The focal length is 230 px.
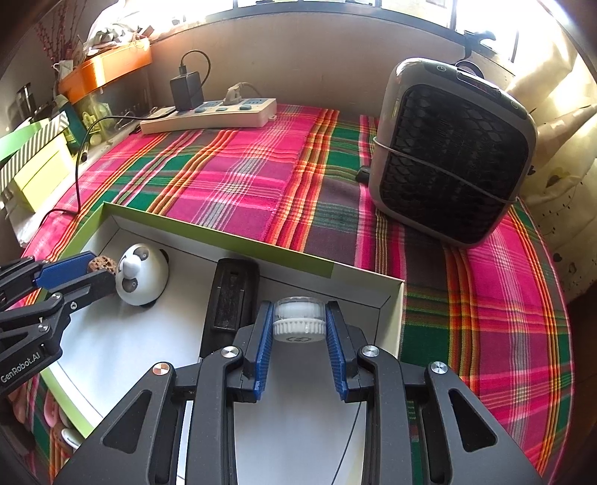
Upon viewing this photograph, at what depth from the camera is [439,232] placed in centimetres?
15.3

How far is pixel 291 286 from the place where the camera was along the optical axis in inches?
5.57

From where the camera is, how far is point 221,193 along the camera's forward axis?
0.200 m

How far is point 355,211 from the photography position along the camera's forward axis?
0.187 metres

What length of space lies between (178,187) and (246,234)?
0.106 m

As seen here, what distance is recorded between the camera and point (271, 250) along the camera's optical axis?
0.398ft

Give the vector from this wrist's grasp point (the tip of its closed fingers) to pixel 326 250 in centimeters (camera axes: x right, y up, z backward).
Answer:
(2.0, 3.7, -3.3)

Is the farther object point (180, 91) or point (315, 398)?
point (180, 91)

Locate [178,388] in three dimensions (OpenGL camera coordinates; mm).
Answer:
(-40, -47, -61)

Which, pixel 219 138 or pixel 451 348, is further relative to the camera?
pixel 219 138

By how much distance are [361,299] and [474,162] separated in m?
0.115

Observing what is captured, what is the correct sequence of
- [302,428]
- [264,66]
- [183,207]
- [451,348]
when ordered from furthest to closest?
[264,66] > [183,207] > [451,348] > [302,428]

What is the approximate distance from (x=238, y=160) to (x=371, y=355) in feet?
0.753

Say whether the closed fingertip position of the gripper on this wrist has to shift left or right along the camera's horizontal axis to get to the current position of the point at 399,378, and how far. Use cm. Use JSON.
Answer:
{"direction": "right", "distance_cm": 3.3}

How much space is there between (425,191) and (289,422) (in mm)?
168

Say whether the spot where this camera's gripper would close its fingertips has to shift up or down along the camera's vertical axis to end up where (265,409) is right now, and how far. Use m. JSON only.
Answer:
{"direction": "down", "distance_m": 0.047}

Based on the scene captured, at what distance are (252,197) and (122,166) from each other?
0.240 meters

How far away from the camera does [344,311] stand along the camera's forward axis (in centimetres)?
13.2

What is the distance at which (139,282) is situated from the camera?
0.407ft

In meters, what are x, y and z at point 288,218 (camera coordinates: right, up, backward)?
(-0.006, 0.025, -0.180)

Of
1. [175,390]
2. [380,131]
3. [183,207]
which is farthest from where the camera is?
[183,207]

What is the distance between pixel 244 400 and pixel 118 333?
11.9 cm

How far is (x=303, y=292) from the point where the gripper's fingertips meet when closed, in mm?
15

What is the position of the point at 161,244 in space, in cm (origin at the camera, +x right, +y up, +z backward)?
(-10.8, 0.5, -16.1)

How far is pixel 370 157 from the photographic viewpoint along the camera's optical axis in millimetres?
247

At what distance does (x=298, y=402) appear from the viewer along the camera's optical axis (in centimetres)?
10.2

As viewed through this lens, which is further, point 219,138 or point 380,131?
point 219,138
